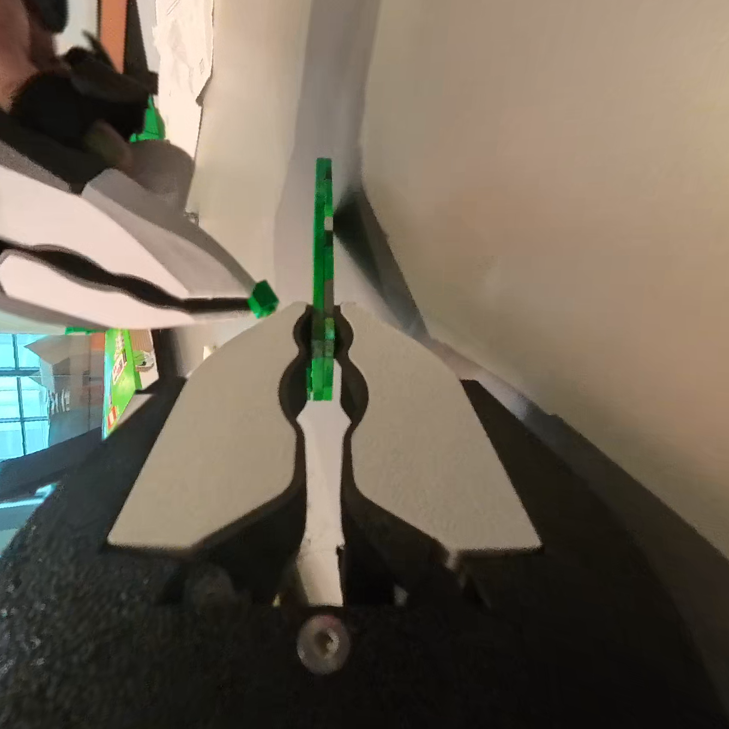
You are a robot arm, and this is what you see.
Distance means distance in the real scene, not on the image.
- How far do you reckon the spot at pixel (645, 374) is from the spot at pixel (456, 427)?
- 4.0 cm.
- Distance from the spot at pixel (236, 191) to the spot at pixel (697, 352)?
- 31.2 cm.
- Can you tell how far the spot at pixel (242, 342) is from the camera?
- 10.4 cm.
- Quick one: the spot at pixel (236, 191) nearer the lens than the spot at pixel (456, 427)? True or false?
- False.
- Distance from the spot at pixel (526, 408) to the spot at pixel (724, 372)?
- 4.1 cm.
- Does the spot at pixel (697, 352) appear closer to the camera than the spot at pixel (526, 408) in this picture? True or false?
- True.
